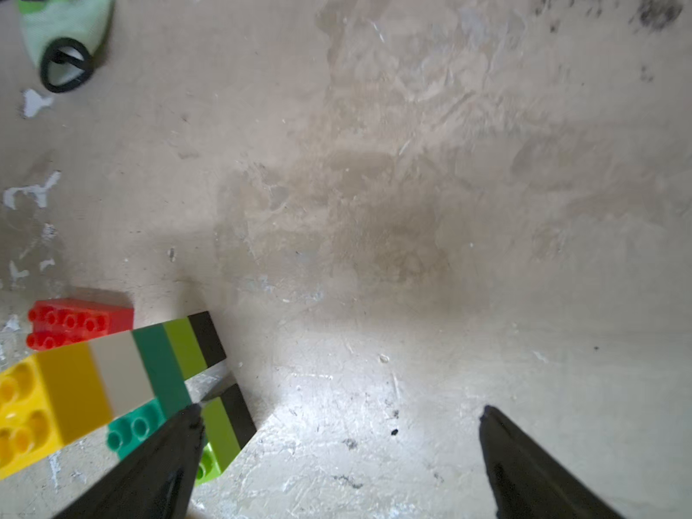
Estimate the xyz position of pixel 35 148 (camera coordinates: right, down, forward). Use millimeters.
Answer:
(-243, -81, 217)

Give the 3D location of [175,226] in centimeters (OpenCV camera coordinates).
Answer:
(-11.7, -2.1, 19.6)

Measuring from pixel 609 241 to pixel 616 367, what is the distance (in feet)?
0.193

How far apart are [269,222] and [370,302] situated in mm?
79

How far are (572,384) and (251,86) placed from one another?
0.803 feet

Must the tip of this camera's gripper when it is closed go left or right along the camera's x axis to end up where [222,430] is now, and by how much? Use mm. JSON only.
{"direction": "left", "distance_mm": 66}

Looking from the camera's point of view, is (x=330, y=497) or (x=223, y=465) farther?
(x=330, y=497)

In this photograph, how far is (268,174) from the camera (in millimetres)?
185

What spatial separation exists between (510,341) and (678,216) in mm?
96

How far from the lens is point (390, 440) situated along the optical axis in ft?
0.559

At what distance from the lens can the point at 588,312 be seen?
0.155m

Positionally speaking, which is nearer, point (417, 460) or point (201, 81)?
point (417, 460)

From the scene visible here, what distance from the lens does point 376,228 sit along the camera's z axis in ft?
0.567

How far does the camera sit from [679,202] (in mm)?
149

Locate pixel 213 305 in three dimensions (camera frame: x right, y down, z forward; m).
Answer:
(-0.088, 0.029, 0.190)

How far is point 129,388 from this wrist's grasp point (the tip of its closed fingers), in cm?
9.4

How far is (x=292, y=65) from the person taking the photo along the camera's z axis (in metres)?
0.183

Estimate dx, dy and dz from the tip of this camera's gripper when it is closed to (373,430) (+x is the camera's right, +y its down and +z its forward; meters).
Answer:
(0.019, 0.043, 0.077)

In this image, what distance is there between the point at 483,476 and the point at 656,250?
13.9 cm

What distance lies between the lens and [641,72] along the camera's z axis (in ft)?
0.499

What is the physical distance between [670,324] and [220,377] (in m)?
0.247

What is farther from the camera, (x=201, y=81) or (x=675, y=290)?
(x=201, y=81)

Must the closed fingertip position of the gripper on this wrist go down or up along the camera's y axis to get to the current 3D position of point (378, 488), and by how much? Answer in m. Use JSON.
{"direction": "down", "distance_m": 0.074}

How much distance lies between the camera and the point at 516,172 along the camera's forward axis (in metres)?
0.161

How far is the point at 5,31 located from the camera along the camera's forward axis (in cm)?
22.4
